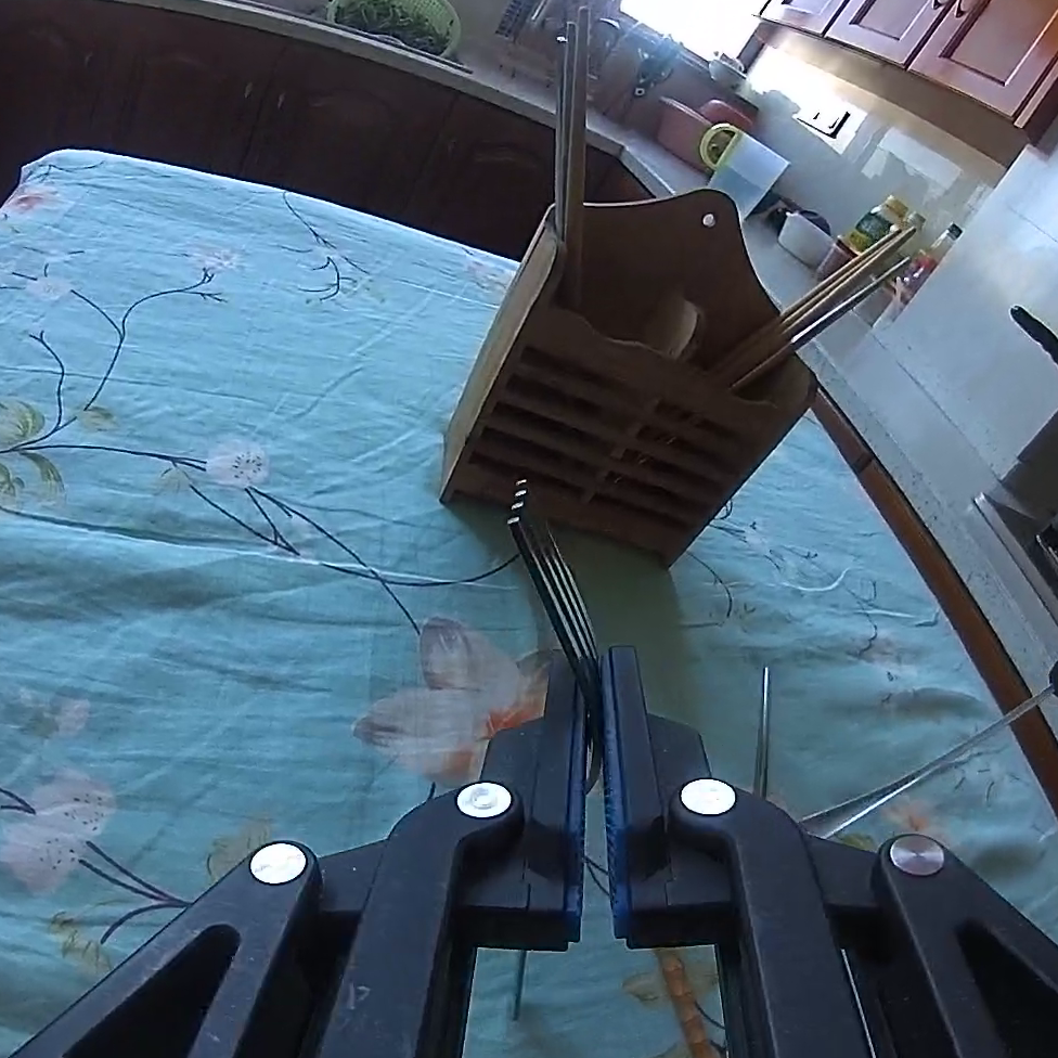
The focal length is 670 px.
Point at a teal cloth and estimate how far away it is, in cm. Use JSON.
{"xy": [115, 590], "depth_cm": 21.1}
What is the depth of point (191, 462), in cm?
27.4
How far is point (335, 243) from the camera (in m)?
0.48
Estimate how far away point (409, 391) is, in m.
0.40
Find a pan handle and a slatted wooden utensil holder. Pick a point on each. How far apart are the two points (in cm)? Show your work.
Pan handle: pixel (1030, 325), depth ≈ 66.4 cm
Slatted wooden utensil holder: pixel (591, 399), depth ≈ 31.8 cm
Offset across the image ≈ 55.1 cm
Depth offset = 66.4 - 31.8 = 34.6 cm
Straight-line distance = √(offset across the image² + depth offset²) = √(55.1² + 34.6²) = 65.1 cm
